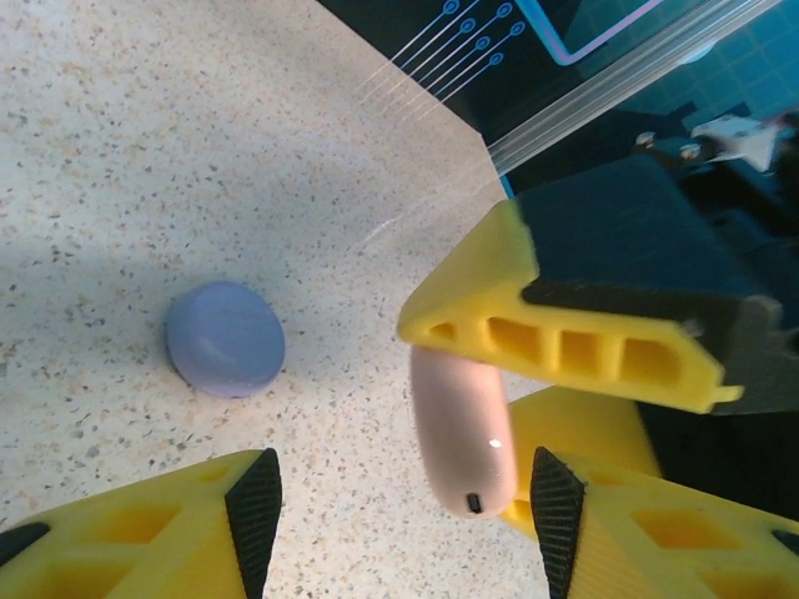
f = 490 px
The estimated width of the closed purple case is 5 centimeters.
Seen from the camera, the closed purple case lies at a depth of 18 centimeters.
